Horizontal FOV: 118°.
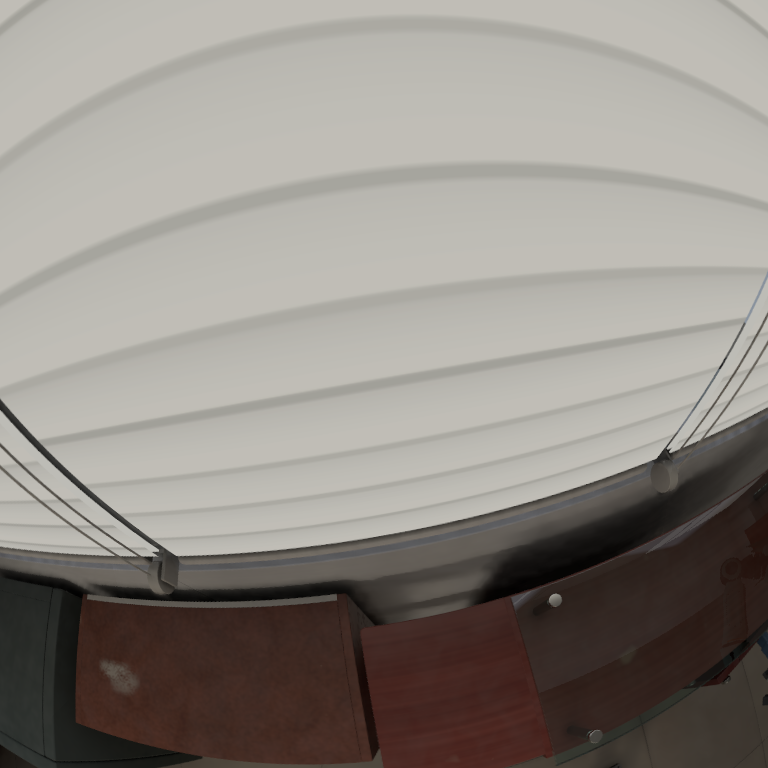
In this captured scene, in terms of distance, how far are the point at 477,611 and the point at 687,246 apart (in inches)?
24.06

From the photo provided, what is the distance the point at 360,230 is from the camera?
0.595 feet

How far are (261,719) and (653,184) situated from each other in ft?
2.746

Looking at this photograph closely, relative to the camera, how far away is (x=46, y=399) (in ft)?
0.703

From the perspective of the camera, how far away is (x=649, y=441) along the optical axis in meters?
0.432

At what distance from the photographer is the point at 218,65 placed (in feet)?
0.355

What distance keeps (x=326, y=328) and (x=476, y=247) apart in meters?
0.101

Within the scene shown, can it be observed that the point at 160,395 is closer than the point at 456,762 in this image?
Yes

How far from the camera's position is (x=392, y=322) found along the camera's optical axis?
227 millimetres

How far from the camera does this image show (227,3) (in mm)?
87

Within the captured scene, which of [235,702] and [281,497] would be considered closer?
[281,497]

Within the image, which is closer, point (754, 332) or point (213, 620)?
point (754, 332)

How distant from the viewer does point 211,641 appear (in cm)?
52.6

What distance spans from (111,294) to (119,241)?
0.118 ft

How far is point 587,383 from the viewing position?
1.003 feet

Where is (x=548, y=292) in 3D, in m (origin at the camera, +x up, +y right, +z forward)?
(0.061, 0.110, 0.227)

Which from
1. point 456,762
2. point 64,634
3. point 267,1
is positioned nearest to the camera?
point 267,1

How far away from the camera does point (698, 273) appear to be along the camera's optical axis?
23.0 centimetres

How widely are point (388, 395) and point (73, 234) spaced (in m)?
0.236

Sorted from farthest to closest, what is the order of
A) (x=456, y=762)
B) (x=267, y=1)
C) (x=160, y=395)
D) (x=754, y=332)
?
(x=456, y=762) → (x=754, y=332) → (x=160, y=395) → (x=267, y=1)

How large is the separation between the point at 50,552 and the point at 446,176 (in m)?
0.805

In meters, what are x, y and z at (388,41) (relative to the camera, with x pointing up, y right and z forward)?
(0.150, 0.002, 0.114)

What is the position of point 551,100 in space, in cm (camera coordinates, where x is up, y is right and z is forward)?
(14.5, 8.6, 13.8)
